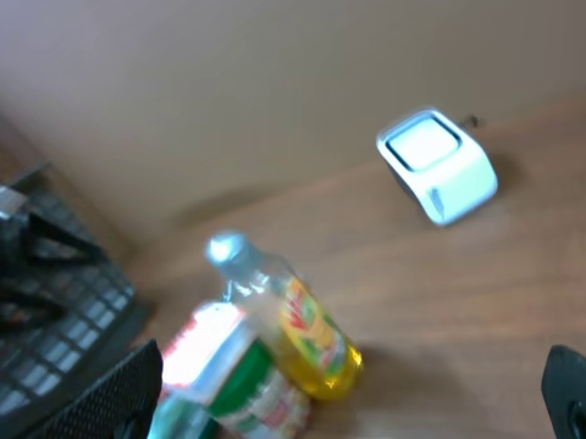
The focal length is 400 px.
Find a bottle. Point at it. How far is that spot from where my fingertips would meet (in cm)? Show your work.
Where the fingertips would meet: at (351, 363), depth: about 9.5 cm
Bottle: at (316, 357), depth: about 31.1 cm
Forward = object depth - fingertip depth = 31.1 - 9.5 = 21.6 cm
Right of the fingertips: about -2.8 cm
Down from the fingertips: about 7.5 cm
Total distance = sqrt(forward^2 + right^2 + down^2) = sqrt(21.6^2 + (-2.8)^2 + 7.5^2) = 23.0 cm
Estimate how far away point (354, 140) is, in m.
0.675
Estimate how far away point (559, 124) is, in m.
0.491
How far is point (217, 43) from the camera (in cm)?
62.1
